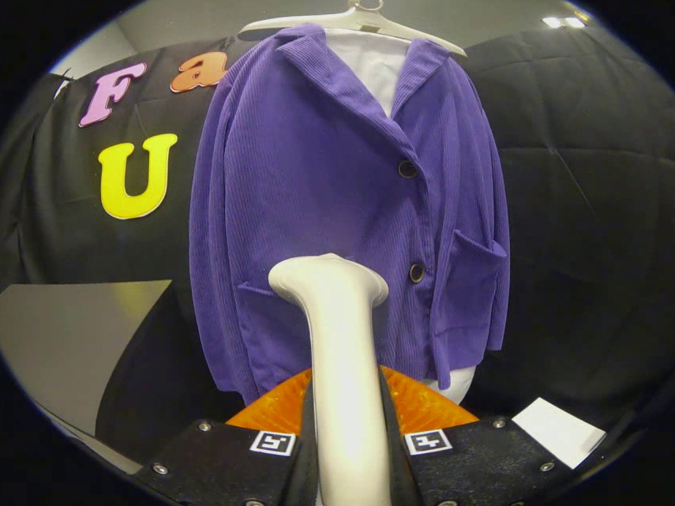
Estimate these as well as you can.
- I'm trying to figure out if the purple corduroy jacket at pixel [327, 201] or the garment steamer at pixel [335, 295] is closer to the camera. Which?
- the garment steamer
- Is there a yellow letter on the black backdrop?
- Yes, a yellow U.
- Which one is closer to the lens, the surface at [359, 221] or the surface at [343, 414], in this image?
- the surface at [343, 414]
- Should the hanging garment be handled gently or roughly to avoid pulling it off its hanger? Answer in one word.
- Gently
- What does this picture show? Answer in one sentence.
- A gripper holds a white steamer-like tool in front of a purple corduroy jacket on a hanger, with a black cloth and colorful letters behind it.
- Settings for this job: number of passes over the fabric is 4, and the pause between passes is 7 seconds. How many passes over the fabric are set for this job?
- The job is set to 4 passes.
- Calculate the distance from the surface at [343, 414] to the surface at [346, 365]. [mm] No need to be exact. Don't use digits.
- twenty-nine millimetres
